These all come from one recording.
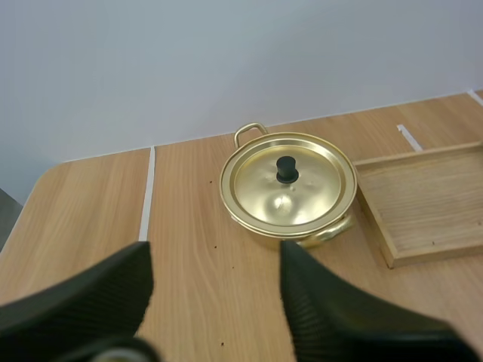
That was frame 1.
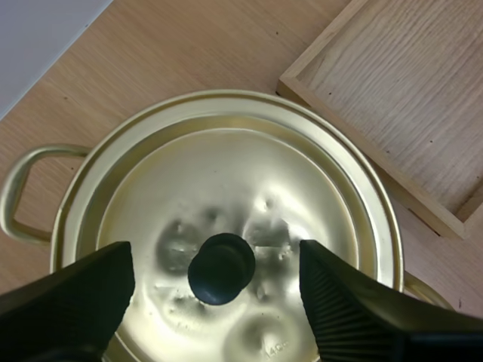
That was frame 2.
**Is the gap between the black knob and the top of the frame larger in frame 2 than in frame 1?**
yes

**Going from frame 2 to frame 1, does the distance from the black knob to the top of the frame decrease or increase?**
decrease

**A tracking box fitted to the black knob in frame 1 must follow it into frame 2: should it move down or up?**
down

